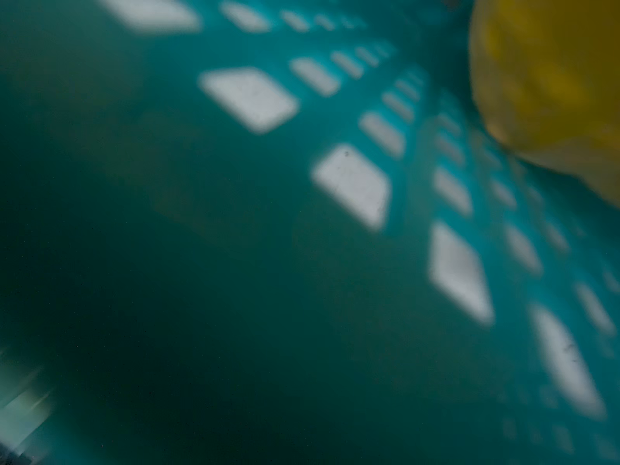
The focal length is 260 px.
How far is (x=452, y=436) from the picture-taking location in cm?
6.9

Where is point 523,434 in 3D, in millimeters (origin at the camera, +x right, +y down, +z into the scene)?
(58, 51, 74)

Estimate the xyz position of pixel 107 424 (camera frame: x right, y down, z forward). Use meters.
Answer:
(-0.042, 0.037, 0.051)

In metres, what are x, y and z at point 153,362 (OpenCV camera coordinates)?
(-0.032, 0.024, 0.051)

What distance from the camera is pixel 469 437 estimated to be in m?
0.068

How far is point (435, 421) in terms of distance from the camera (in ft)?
0.231

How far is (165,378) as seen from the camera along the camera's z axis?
51mm

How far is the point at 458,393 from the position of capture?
2.95 inches

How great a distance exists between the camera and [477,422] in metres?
0.069

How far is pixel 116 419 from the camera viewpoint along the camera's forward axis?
5.2 cm

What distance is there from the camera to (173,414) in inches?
2.05

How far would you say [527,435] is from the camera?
0.244 feet
